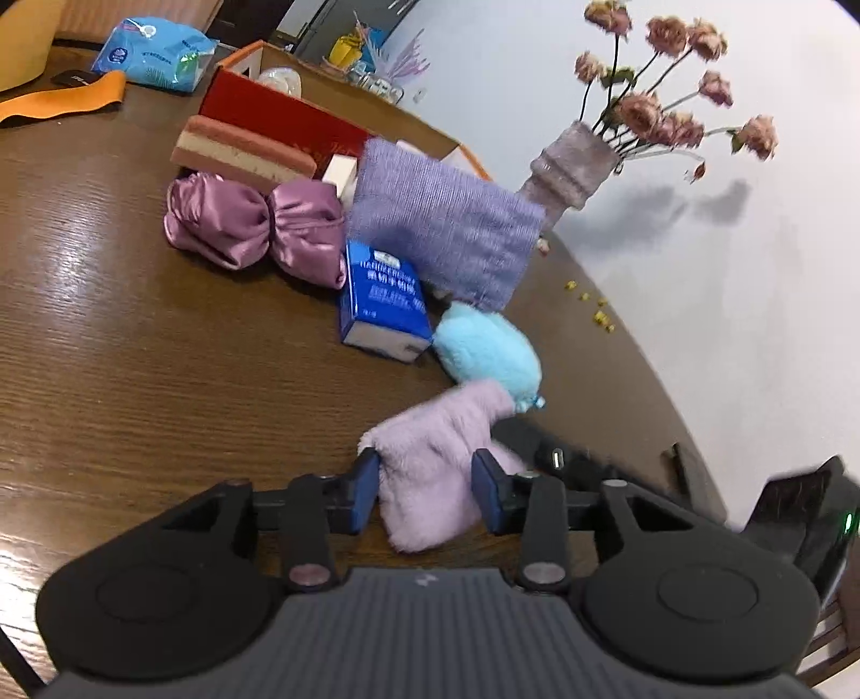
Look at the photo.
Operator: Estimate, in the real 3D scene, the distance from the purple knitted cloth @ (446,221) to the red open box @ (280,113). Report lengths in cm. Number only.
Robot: 16.0
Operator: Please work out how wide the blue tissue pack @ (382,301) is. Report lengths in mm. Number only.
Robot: 55
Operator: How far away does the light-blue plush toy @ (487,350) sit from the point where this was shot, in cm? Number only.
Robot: 25.8
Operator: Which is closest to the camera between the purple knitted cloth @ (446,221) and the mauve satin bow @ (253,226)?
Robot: mauve satin bow
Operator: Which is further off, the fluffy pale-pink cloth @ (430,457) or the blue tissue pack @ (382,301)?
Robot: blue tissue pack
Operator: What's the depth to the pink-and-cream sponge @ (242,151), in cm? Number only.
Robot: 21.4
